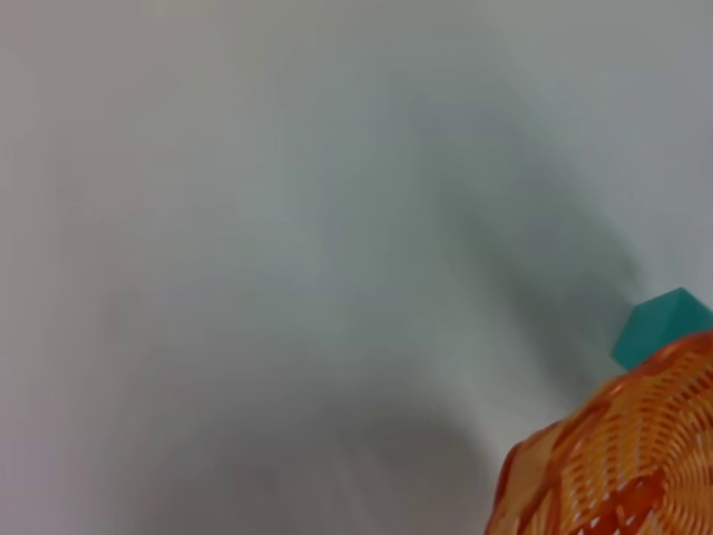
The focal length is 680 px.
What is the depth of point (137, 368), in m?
0.292
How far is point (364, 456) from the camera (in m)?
0.305
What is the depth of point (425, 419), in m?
0.313
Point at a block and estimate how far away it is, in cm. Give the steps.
Location: (662, 326)
Edge pixels: (613, 347), (702, 304)
Apparent size = √((702 - 613)² + (347 - 304)²) = 99 px
True size ≈ 4.6 cm
Depth = focal length × true size / apparent size = 680 × 4.6 / 99 = 31.6 cm
